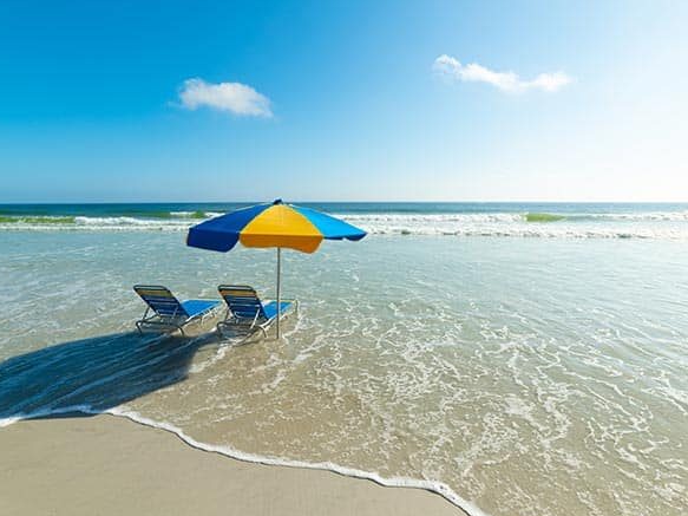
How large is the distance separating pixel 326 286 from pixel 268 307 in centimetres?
367

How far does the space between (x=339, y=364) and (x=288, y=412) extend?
1.54m

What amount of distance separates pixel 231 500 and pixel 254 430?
3.41ft

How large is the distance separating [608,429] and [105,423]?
17.8 ft

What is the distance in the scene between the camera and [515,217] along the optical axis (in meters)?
44.3

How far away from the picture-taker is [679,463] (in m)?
3.98

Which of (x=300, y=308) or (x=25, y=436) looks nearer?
(x=25, y=436)

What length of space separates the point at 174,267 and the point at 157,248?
21.6ft

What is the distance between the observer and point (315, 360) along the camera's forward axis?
239 inches

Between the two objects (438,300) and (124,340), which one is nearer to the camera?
(124,340)

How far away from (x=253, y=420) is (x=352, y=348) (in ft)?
8.28

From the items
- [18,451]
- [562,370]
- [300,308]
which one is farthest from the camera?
[300,308]

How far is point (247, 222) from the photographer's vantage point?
5576 mm

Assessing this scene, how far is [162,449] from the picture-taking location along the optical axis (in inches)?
147

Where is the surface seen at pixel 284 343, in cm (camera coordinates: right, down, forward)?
(-105, 147, 677)

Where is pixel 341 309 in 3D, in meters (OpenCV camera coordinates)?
(-0.10, 1.16, 8.77)

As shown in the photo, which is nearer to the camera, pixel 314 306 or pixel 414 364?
pixel 414 364

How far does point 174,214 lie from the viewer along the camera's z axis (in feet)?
159

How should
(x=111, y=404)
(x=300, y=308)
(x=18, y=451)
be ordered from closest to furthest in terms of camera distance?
1. (x=18, y=451)
2. (x=111, y=404)
3. (x=300, y=308)

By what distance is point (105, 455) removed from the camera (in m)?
3.56

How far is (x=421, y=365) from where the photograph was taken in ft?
19.7

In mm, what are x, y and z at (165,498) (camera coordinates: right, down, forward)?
(-1441, 1936, 3077)

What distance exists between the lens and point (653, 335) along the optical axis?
768 cm
